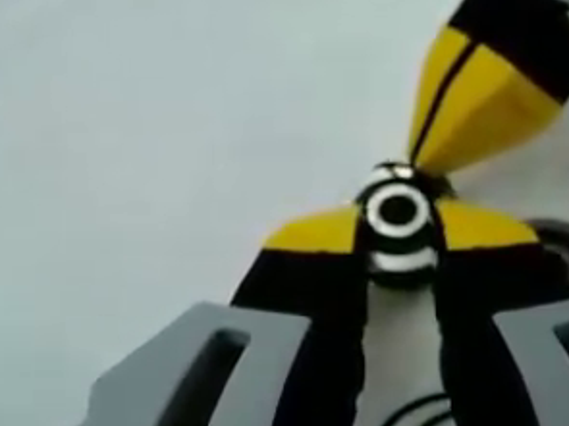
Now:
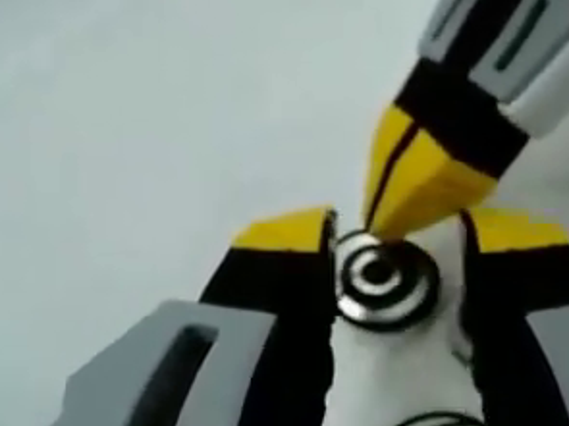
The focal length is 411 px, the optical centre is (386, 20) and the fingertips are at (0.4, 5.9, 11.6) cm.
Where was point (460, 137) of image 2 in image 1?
[523, 53]
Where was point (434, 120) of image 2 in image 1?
[495, 37]
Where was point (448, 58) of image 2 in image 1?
out of view
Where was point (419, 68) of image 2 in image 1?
out of view
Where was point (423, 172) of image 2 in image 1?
[481, 92]
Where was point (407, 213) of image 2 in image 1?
[460, 142]
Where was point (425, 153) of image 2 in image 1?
[485, 69]
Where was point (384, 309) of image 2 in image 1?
[427, 253]
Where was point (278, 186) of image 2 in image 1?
[308, 143]
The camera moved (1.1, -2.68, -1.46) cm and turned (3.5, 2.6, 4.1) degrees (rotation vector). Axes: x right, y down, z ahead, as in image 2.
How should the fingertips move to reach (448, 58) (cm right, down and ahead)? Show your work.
In image 1: out of view, so can't triangulate
Depth ≈ 15.0 cm
Right of the camera = (x − centre x) × depth / focal length = (448 − 386) × 15.0 / 411 = 2.3 cm
Down from the camera = (y − centre y) × depth / focal length = (58 − 20) × 15.0 / 411 = 1.4 cm
Offset = (right, down, depth) − fingertips = (2.3, 1.4, 15.0) − (0.4, 5.9, 11.6) = (1.9, -4.5, 3.4) cm
Between the fingers? no
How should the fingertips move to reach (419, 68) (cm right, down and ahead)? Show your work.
In image 1: out of view, so can't triangulate
Depth ≈ 16.2 cm
Right of the camera = (x − centre x) × depth / focal length = (419 − 386) × 16.2 / 411 = 1.3 cm
Down from the camera = (y − centre y) × depth / focal length = (68 − 20) × 16.2 / 411 = 1.9 cm
Offset = (right, down, depth) − fingertips = (1.3, 1.9, 16.2) − (0.4, 5.9, 11.6) = (0.9, -4.0, 4.6) cm
Between the fingers? no
